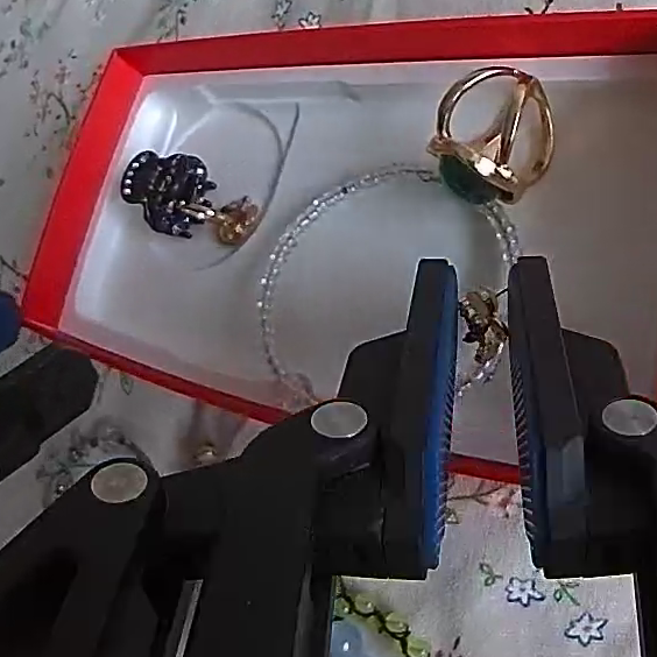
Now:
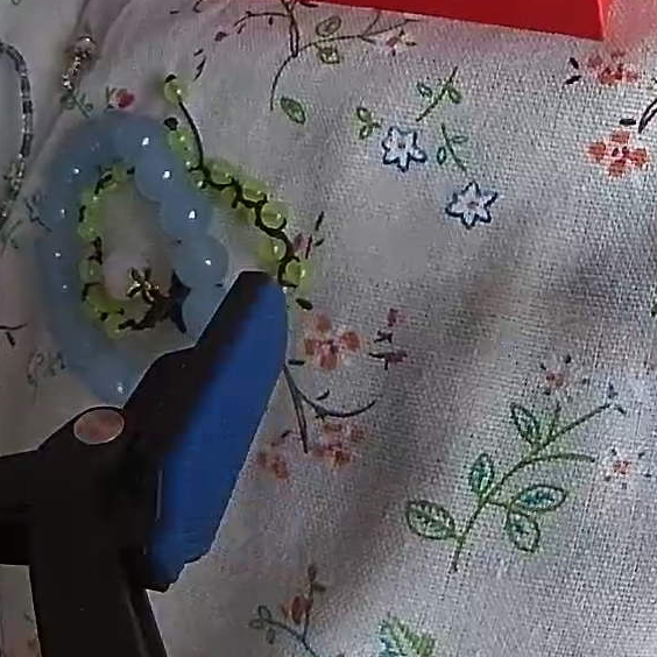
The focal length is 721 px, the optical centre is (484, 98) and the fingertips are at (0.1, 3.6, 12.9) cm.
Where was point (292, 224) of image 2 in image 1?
[433, 646]
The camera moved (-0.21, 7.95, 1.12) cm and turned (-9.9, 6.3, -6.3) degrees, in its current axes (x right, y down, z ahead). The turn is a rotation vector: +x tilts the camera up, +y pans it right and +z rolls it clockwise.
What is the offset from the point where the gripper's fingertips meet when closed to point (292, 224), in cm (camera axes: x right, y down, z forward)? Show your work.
Same point in image 1: (433, 646)
Lens distortion: too large to triangulate
Depth by eye ≈ 14.7 cm
Right of the camera ≈ -4.1 cm
Down from the camera ≈ 2.7 cm
Offset = (right, down, depth) - fingertips = (-4.1, 2.7, 14.7) - (0.1, 3.6, 12.9) = (-4.2, -0.9, 1.8) cm
Between the fingers? no
